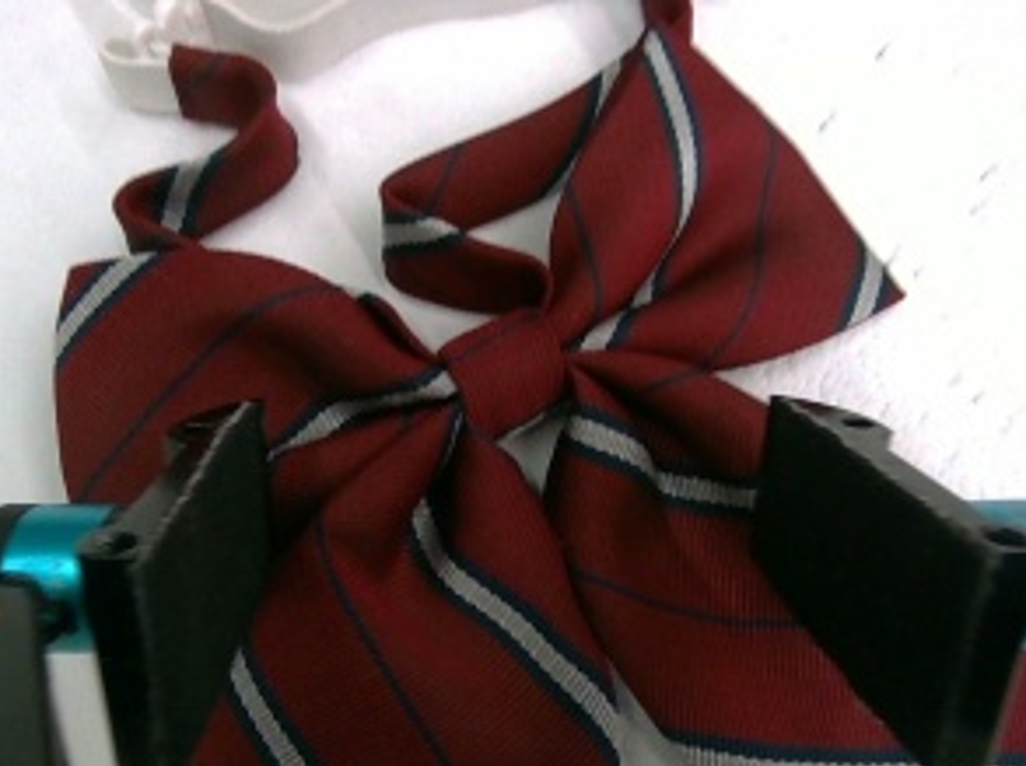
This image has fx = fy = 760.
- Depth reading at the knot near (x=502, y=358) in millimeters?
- 94 mm.
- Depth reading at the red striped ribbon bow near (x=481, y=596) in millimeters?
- 91 mm.
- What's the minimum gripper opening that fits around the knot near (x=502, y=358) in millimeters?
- 14 mm.
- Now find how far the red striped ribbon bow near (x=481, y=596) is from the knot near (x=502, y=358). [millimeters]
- 29 mm.
